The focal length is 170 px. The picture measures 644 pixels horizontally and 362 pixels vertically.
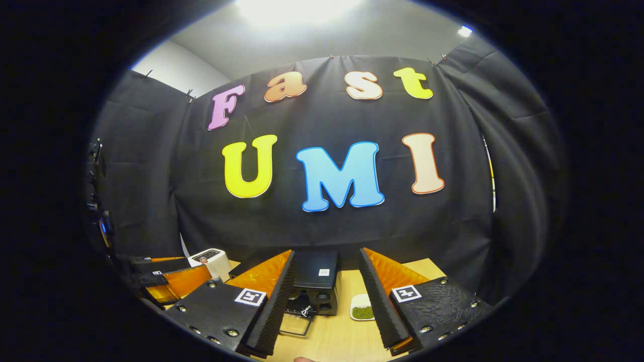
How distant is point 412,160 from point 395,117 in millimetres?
253

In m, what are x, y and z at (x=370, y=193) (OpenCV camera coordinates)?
(0.194, 0.042, 0.660)

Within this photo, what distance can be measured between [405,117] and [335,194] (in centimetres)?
55.5

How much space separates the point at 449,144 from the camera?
623mm

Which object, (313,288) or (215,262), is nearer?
(313,288)

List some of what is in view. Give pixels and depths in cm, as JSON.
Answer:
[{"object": "oven", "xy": [317, 279], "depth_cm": 38.9}]

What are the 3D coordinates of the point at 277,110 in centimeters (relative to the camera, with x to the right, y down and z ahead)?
(-23.8, -43.5, 74.2)

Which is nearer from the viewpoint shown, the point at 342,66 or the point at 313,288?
the point at 313,288

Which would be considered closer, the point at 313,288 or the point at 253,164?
the point at 313,288

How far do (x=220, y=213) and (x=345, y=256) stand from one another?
687mm

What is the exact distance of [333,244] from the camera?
0.68 meters

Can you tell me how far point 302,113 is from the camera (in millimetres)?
723

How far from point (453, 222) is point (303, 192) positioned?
76.5 cm

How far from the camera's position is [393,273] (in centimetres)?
9.4

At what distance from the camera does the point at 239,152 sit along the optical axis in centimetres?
74.4

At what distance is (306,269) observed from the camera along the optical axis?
1.479 ft

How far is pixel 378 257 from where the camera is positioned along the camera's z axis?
4.91 inches

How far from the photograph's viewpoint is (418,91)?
669 mm
